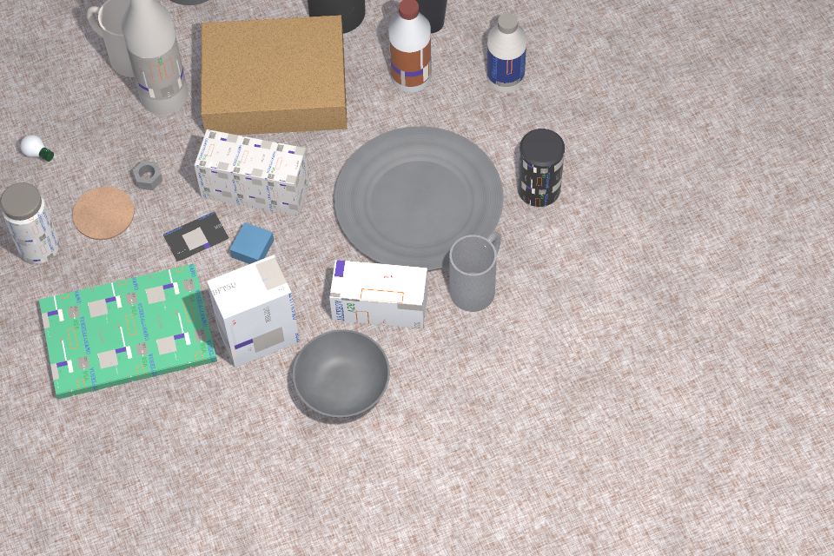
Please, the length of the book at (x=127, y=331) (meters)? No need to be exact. 0.2
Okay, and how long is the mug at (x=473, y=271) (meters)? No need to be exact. 0.1
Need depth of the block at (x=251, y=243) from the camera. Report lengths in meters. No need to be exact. 2.7
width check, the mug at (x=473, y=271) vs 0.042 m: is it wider Yep
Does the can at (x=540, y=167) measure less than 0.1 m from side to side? Yep
